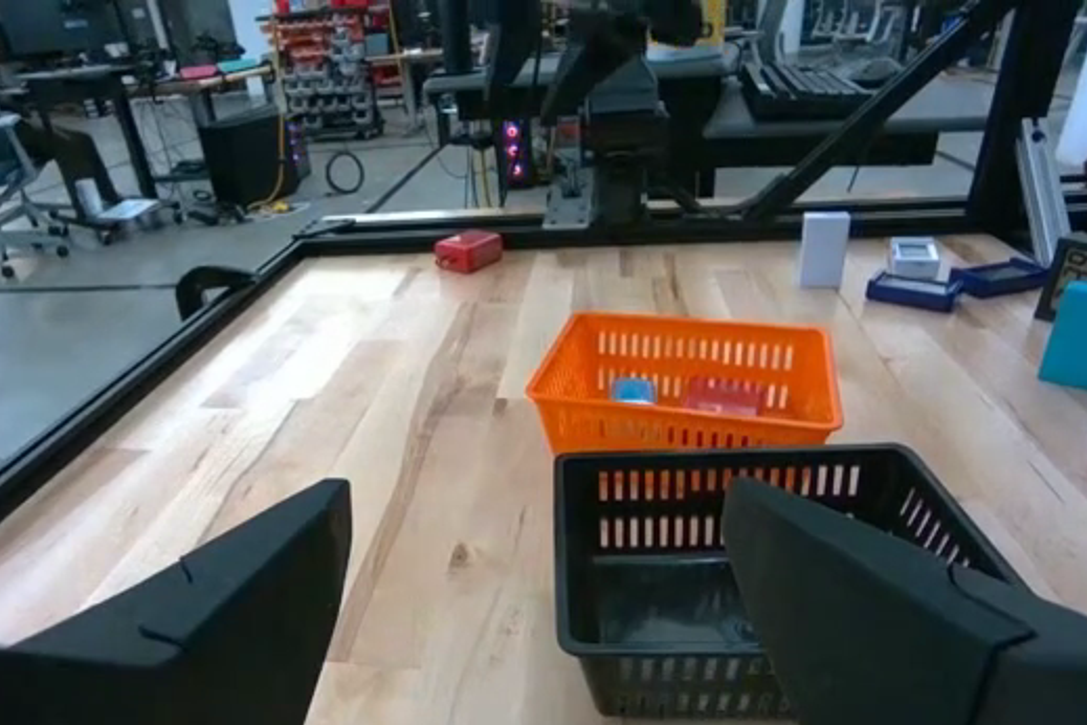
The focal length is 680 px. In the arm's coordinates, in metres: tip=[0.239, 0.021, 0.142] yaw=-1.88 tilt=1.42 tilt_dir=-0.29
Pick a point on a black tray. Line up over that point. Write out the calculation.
Black tray: pixel (662, 600)
Going straight down, the gripper lands: below the image
Offset right in the image ≈ 0.055 m
Offset up in the image ≈ 0.131 m
Image right, in the arm's axes = (cos(yaw), sin(yaw)) = (cos(-1.88), sin(-1.88)) = (-0.304, -0.953)
Image up, in the arm's axes = (-sin(yaw), cos(yaw)) = (0.953, -0.304)
Move = offset right × image right + offset up × image up = 0.055 × (-0.304, -0.953) + 0.131 × (0.953, -0.304) = (0.108, -0.092) m
New position = tip + move = (0.239, 0.021) + (0.108, -0.092) = (0.347, -0.071) m
Length of the move = √(0.108² + (-0.092)²) = 0.142 m
Already lined up (within 0.02 m)? 0.142 ≥ 0.02, so no
